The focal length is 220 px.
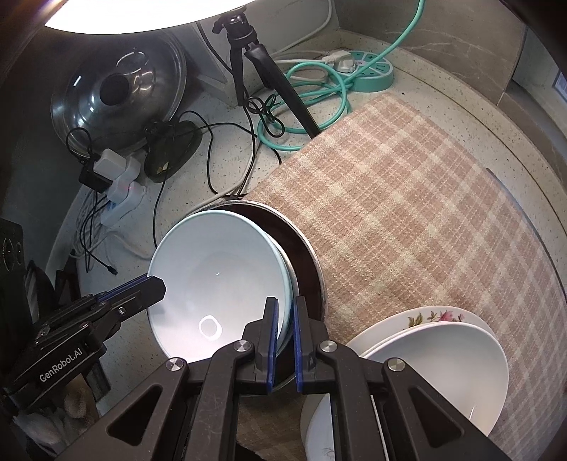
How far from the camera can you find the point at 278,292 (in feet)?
0.43

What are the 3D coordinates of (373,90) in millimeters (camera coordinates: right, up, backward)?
(145, 256, -271)

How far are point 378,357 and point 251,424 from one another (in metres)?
0.17

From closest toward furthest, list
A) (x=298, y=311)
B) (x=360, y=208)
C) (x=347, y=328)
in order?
(x=298, y=311), (x=347, y=328), (x=360, y=208)

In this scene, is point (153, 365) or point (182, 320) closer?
point (182, 320)

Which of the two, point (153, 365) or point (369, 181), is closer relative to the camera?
point (369, 181)

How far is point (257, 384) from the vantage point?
6.3cm

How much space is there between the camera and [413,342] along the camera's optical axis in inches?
4.94

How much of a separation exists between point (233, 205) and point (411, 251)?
162mm

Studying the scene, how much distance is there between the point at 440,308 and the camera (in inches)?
5.55

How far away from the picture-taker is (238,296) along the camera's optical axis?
14.7 cm

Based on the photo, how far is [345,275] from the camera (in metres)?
0.20

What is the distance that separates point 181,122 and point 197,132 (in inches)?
2.53

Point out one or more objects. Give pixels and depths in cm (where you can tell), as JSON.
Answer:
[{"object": "pale blue bowl", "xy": [220, 270], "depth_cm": 15.3}, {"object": "steel lid", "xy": [117, 92]}, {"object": "round teal power strip", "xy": [369, 71], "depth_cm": 25.2}, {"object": "plaid mat", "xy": [408, 213], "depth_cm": 19.0}, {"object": "floral plate", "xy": [436, 316], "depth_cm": 14.2}, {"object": "white bowl", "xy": [443, 362], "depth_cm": 13.2}]

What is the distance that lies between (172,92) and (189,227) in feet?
1.34

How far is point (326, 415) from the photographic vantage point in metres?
0.12

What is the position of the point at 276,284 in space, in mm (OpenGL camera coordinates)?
(-5, -23, -132)

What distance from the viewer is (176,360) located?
0.07 meters
